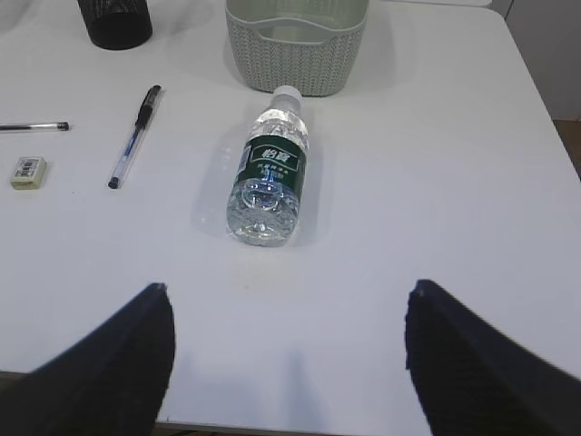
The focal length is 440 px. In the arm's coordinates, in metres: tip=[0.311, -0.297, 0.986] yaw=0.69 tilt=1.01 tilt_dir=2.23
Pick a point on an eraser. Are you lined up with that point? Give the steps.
Eraser: pixel (28, 172)
Going straight down, the gripper lands at: (270, 415)
Gap right in the picture ≈ -0.225 m
Gap up in the picture ≈ 0.211 m
Picture right, in the arm's axes = (cos(yaw), sin(yaw)) = (cos(0.69), sin(0.69)) = (0.771, 0.637)
Picture up, in the arm's axes = (-sin(yaw), cos(yaw)) = (-0.637, 0.771)
Move = gap right × picture right + gap up × picture up = -0.225 × (0.771, 0.637) + 0.211 × (-0.637, 0.771) = (-0.308, 0.019) m
Target = tip + move = (0.311, -0.297) + (-0.308, 0.019) = (0.003, -0.278) m
Length of the move = √((-0.308)² + 0.019²) = 0.309 m
Lined up (within 0.02 m)? 0.309 ≥ 0.02, so no
